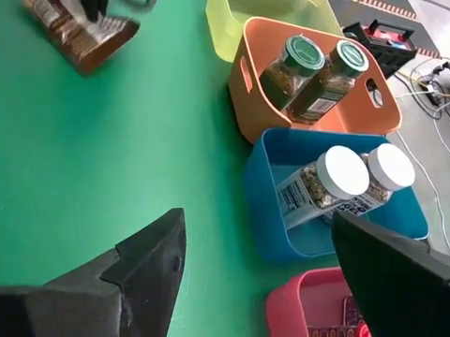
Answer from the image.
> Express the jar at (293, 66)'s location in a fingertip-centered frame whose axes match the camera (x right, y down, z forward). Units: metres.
0.048, -0.121, 0.187
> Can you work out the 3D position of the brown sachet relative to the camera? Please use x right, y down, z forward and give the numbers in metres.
-0.147, -0.130, 0.301
